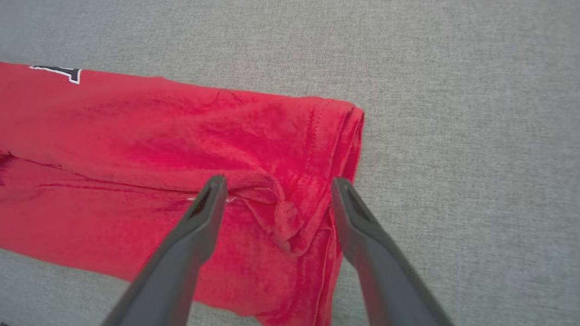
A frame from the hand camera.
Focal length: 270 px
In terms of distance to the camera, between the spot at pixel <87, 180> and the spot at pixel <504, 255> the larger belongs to the spot at pixel <87, 180>.
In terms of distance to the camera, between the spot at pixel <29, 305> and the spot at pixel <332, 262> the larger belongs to the spot at pixel <29, 305>.
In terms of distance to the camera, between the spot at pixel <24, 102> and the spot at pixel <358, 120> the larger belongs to the spot at pixel <24, 102>.
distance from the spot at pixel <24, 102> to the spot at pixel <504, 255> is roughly 0.368 m
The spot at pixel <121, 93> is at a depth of 0.192 m.
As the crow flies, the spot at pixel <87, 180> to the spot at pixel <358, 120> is 0.198 m.
